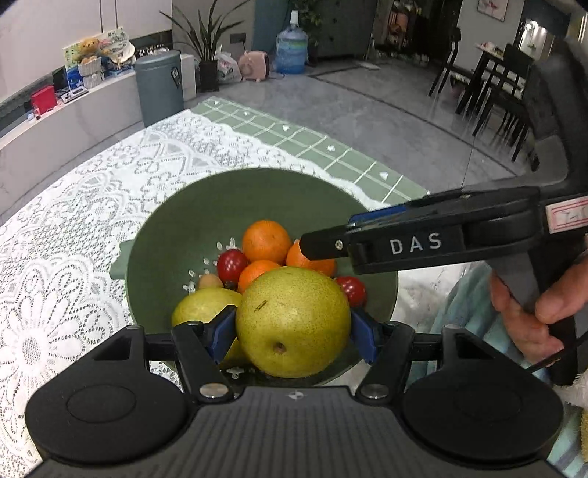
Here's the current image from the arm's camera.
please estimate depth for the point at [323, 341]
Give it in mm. I'd say 115 mm.
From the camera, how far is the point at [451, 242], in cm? I'd say 9.0 cm.
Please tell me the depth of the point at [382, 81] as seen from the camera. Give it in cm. The camera is 221.3 cm from the point at [382, 81].
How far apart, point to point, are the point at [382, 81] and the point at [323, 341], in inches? Around 109.2 in, point to point.
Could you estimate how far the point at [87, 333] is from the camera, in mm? I'd estimate 201 mm.
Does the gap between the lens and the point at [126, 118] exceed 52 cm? Yes
